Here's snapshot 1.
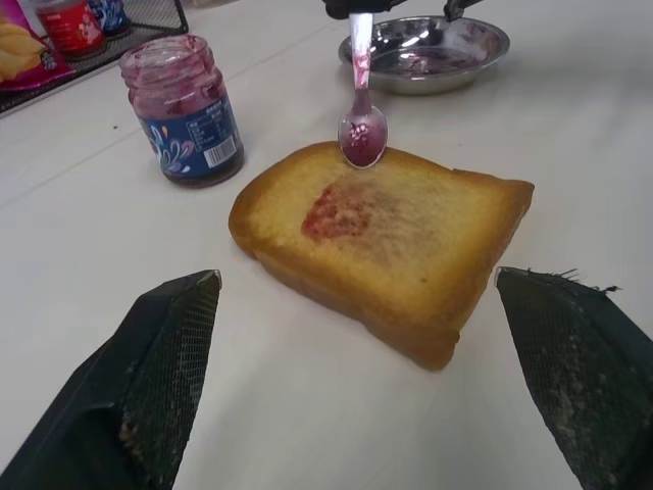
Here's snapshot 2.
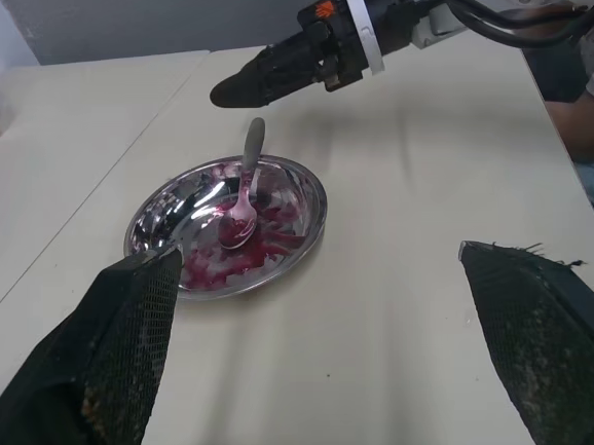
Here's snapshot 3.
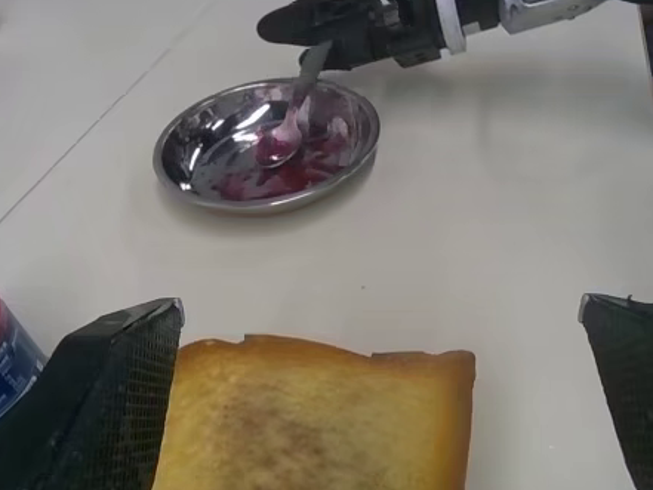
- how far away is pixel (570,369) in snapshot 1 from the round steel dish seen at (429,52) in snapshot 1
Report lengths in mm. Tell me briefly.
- My estimate is 363 mm.
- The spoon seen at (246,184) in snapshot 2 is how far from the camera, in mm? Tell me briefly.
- Looks like 313 mm.
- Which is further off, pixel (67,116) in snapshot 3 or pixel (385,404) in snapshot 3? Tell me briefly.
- That would be pixel (67,116) in snapshot 3.
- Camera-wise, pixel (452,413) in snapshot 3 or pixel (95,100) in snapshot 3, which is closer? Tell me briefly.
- That's pixel (452,413) in snapshot 3.
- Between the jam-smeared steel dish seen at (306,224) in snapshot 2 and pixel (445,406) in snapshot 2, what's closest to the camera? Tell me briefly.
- pixel (445,406) in snapshot 2
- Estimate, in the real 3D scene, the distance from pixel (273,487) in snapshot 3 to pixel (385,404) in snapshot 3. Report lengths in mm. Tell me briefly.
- approx 51 mm
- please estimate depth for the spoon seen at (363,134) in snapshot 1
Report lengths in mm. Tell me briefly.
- Depth: 225 mm.
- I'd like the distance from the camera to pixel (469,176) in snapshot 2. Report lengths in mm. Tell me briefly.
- Maybe 302 mm.
